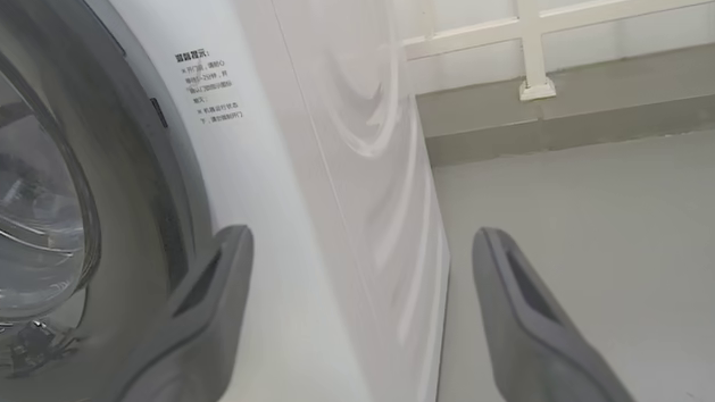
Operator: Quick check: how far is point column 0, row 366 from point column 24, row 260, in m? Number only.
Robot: 0.102
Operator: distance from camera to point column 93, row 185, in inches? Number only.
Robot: 14.1
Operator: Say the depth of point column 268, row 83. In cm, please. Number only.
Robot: 34.4
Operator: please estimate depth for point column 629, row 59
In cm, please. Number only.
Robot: 136.9
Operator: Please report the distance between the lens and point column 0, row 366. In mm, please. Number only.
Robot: 516
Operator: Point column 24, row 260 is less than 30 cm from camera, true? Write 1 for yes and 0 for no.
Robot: 0
